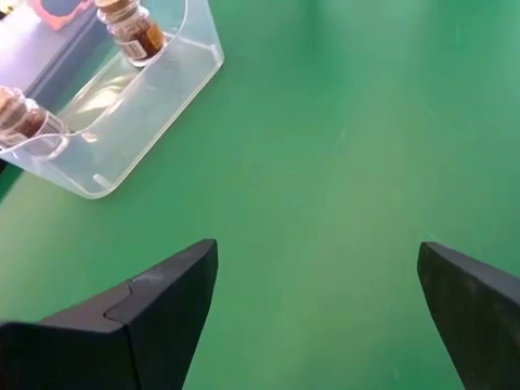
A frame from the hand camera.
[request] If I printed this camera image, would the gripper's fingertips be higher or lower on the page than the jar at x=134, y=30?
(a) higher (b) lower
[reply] (b)
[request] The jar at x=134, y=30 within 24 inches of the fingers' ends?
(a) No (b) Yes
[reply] (b)
